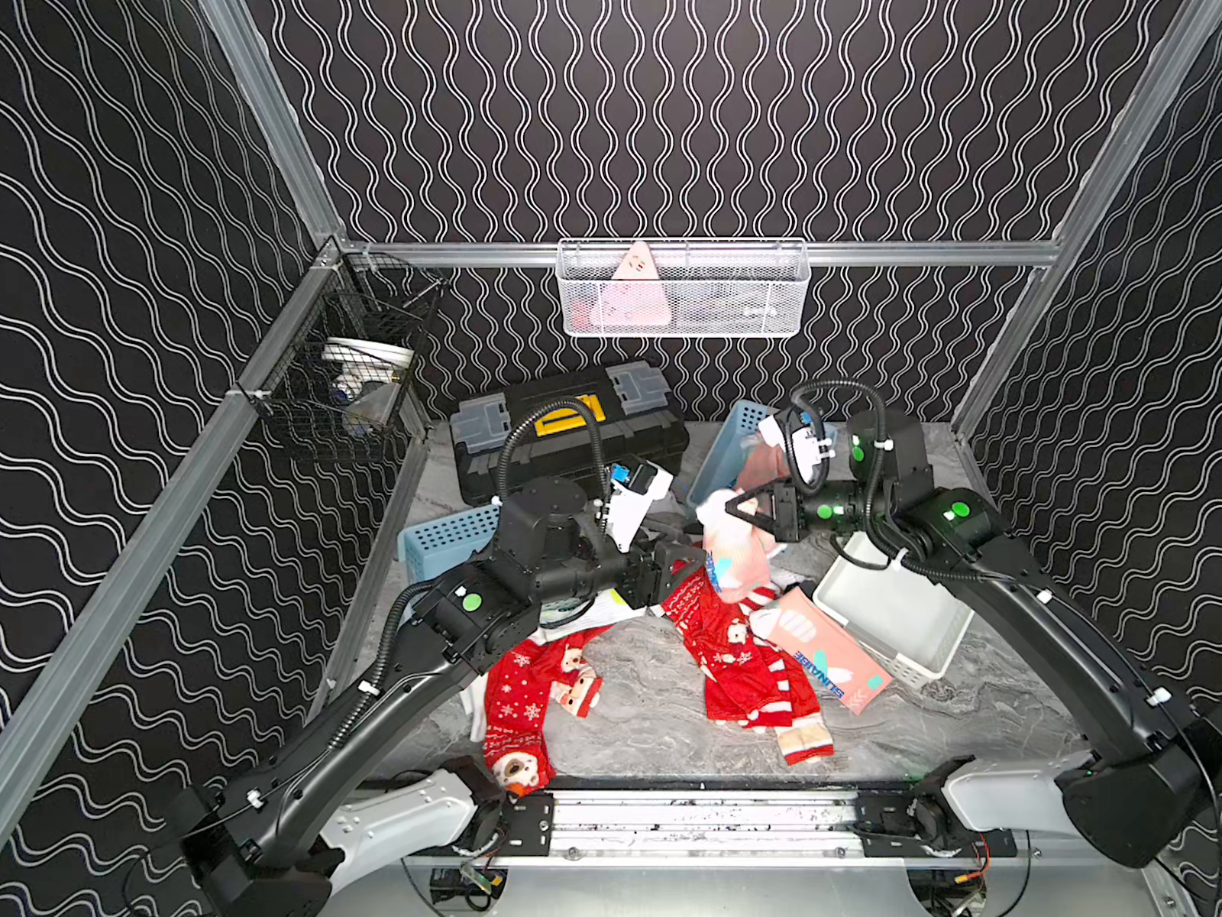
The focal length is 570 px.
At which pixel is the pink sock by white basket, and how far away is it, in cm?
(819, 638), 86.6 cm
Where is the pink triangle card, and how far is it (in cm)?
(635, 296), 88.2 cm
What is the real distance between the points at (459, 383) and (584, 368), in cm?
26.7
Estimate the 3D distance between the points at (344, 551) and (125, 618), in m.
0.437
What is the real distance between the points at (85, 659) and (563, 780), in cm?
54.7
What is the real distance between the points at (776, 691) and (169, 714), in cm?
75.3
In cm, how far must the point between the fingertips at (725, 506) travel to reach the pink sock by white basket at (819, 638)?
31.5
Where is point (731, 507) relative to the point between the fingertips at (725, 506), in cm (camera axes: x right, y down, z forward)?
0.5, 0.1, -0.9
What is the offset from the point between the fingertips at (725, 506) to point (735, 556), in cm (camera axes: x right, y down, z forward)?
1.5, 6.5, 2.8
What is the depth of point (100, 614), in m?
0.531
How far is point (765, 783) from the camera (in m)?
0.806
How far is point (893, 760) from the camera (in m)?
0.816
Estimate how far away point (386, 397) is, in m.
0.816
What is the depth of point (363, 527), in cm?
106.0
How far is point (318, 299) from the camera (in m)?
0.853
